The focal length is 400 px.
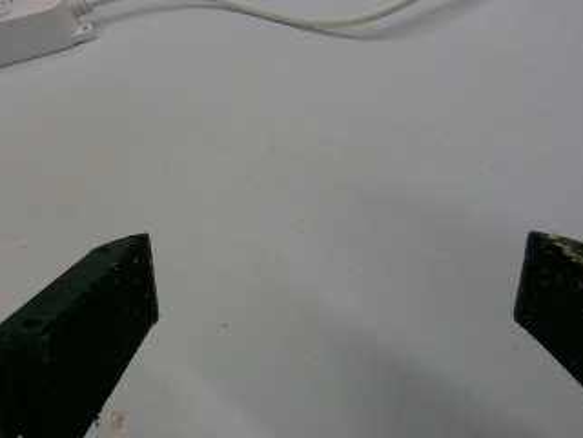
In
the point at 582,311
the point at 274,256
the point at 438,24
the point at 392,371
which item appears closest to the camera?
the point at 582,311

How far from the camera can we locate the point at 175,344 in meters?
0.15

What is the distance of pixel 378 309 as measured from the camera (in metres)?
0.15

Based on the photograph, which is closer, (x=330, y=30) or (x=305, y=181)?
(x=305, y=181)

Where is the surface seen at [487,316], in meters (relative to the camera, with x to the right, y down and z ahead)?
(0.072, 0.036, 0.143)

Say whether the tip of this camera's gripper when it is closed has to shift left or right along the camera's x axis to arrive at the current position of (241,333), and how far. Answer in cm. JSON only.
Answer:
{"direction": "left", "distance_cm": 2.9}

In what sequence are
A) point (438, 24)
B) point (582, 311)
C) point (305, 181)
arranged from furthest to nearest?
point (438, 24), point (305, 181), point (582, 311)

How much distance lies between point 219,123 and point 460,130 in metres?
0.14

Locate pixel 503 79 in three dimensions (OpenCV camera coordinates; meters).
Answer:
(0.128, -0.084, 0.235)

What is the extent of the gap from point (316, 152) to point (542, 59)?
0.16 meters

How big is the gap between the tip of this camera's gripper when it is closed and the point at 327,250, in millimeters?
57

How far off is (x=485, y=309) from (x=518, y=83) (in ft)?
0.51

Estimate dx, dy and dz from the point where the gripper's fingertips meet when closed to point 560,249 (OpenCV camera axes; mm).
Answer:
(43, 0, -35)

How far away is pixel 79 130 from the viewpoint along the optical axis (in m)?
0.24

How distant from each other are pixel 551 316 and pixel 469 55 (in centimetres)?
22.5

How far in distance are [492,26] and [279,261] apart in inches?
9.44

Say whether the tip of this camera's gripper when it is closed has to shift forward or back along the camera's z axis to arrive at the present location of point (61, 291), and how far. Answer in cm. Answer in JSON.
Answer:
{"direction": "back", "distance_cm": 4.4}

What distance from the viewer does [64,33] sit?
1.015 feet

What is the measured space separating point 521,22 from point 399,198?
19.5 centimetres

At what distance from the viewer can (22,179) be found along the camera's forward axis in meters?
0.22

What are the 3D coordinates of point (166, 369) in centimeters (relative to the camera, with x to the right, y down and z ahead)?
(-4.5, 5.4, 14.3)

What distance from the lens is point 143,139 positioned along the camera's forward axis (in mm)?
231

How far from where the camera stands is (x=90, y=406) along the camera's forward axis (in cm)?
6.8

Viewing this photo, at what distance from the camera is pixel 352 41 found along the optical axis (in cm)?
28.2

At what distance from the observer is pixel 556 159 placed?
0.621ft

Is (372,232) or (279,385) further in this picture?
(372,232)
